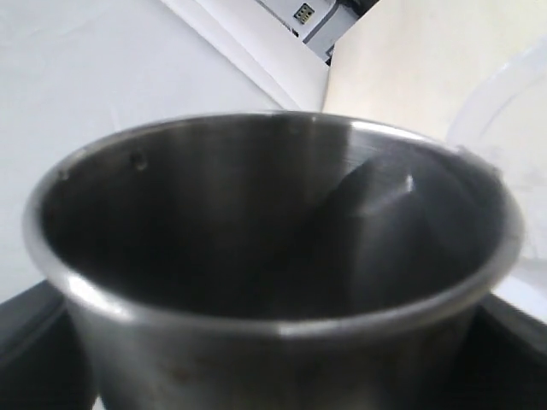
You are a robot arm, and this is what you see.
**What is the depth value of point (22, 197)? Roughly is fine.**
approximately 39 centimeters

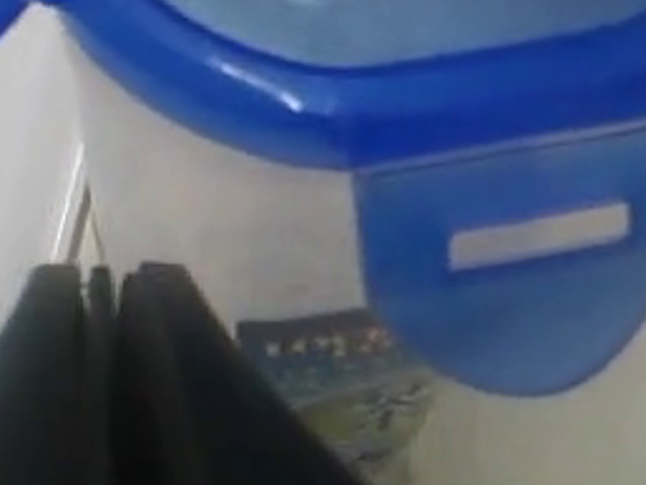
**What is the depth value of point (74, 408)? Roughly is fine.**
approximately 9 centimeters

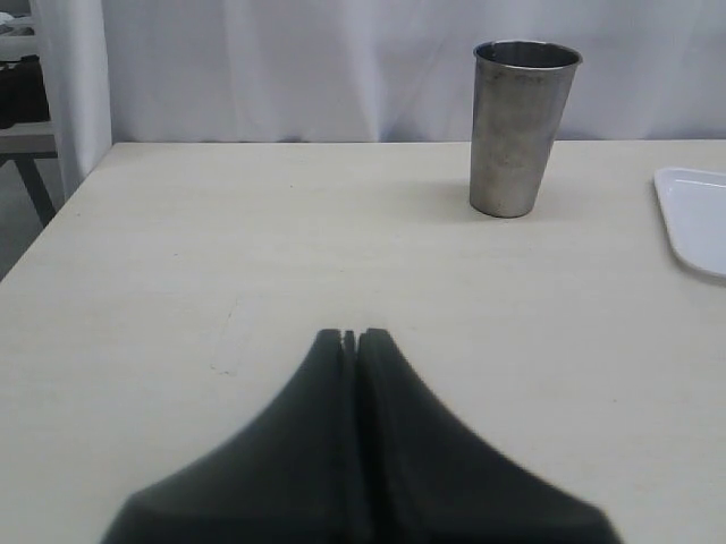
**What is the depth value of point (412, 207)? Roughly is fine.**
approximately 55 centimeters

